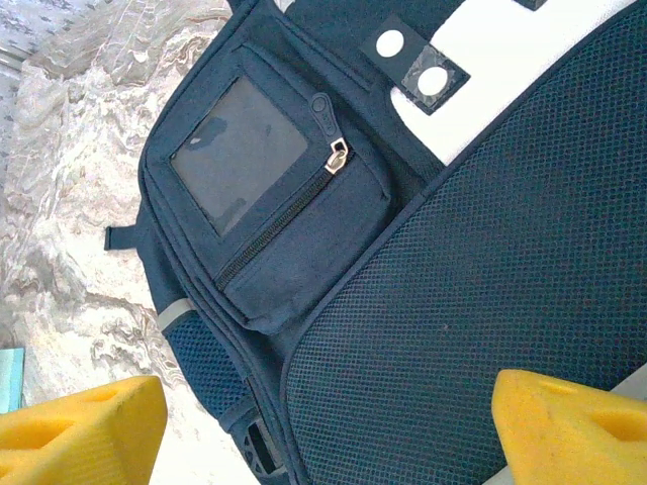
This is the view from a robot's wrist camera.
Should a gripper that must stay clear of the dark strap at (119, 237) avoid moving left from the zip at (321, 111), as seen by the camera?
Yes
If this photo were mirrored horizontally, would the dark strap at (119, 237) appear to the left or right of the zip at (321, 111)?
Right
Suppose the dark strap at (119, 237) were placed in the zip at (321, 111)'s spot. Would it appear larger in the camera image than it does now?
Yes
